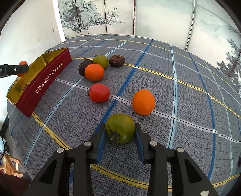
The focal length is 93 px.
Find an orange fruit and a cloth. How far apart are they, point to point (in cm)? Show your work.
Orange fruit: at (143, 102), depth ≈ 12.2 cm
Cloth: at (180, 84), depth ≈ 18.1 cm
Gap in the image plane ≈ 11.9 cm
Depth gap = 18.1 - 12.2 = 5.9 cm
Total distance = √(gap in the image plane² + depth gap²) = √(11.9² + 5.9²) = 13.3 cm
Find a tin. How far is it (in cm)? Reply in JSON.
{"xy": [45, 78], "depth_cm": 17.0}
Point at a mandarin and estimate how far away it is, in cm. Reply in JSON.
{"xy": [94, 72], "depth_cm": 16.7}
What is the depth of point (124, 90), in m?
0.169
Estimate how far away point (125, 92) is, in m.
0.167
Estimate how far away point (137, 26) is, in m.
0.612
